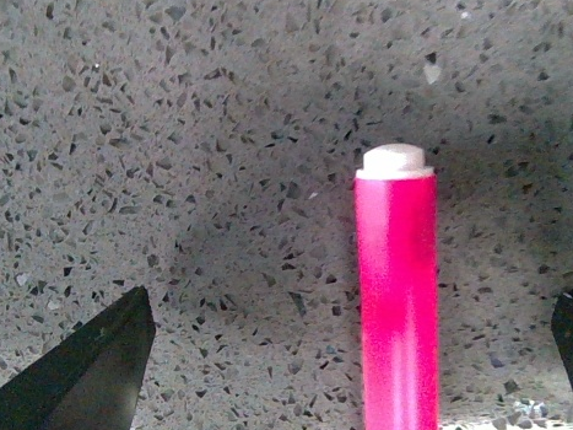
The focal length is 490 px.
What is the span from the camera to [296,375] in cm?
10.9

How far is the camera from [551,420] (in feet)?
0.344

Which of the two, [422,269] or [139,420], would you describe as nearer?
[422,269]

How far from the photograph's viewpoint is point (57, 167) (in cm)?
10.7

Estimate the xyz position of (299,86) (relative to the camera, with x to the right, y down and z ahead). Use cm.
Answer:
(0.3, -2.6, 9.9)

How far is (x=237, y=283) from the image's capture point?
10.7cm

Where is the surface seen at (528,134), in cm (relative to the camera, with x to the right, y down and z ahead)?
(4.9, -1.6, 9.7)

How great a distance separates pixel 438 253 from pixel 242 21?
0.207ft

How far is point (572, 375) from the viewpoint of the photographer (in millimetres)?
93

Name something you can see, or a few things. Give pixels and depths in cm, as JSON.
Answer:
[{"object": "pink pen", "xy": [398, 310], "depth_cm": 9.3}]

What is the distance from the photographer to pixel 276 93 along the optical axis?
0.329ft

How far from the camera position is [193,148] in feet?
0.340

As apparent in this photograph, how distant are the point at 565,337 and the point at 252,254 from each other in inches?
2.59

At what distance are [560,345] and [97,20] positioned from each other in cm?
11.7

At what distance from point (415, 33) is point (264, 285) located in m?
0.061

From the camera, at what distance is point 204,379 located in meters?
0.111
